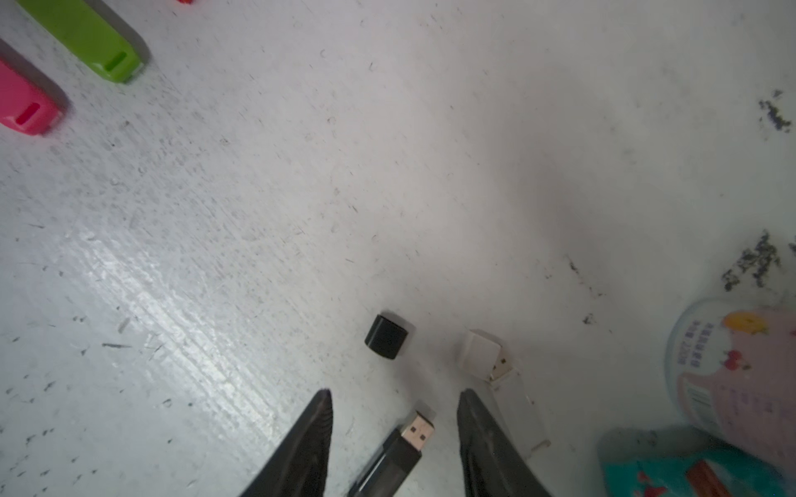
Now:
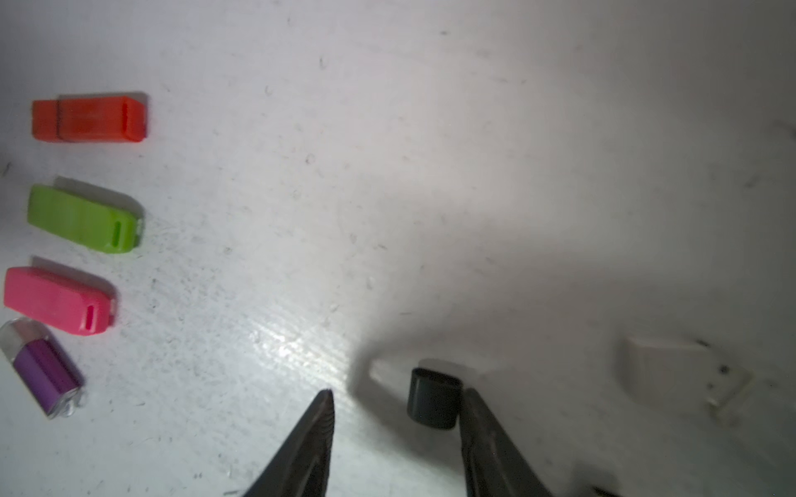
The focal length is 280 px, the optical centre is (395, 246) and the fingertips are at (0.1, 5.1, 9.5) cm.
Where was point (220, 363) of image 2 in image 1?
[165, 228]
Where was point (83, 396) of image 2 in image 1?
out of view
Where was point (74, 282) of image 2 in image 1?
[15, 69]
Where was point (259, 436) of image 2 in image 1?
[175, 303]
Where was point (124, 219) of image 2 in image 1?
[131, 54]
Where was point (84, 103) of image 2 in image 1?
out of view
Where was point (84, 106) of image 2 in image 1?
out of view
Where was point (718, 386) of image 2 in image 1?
[497, 368]
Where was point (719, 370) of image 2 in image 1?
[501, 361]
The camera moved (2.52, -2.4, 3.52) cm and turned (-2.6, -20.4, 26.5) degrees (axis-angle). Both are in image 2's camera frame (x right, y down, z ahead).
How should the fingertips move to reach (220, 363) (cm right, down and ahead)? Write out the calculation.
Match in image 1: (165, 228)
Lens distortion: small
With the camera's turn undone = (165, 228) rotated by (2.6, 20.4, -26.5) degrees = (306, 285)
Parallax in x = 306 - 220 = 86 px
Pixels from centre = 306 - 395 = -89 px
Depth = (focal length × move right - pixels from centre × move ahead) / parallax = (280 × 2.52 - (-89) × 3.52) / 86 = (705.6 - (-313.28)) / 86 = 1018.88 / 86 = 11.8 cm
Right of the camera ≈ -7.4 cm
Down from the camera ≈ 4.7 cm
From the fingertips = (right, down, depth) - fingertips = (-7.4, 4.7, 11.8) - (0.1, 5.1, 9.5) = (-7.5, -0.4, 2.3) cm
Between the fingers? no
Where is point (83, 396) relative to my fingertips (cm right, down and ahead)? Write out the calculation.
Match in image 1: out of view, so can't triangulate
Depth ≈ 13.4 cm
Right of the camera ≈ -15.0 cm
Down from the camera ≈ 6.7 cm
From the fingertips = (right, down, depth) - fingertips = (-15.0, 6.7, 13.4) - (0.1, 5.1, 9.5) = (-15.1, 1.6, 3.9) cm
Between the fingers? no
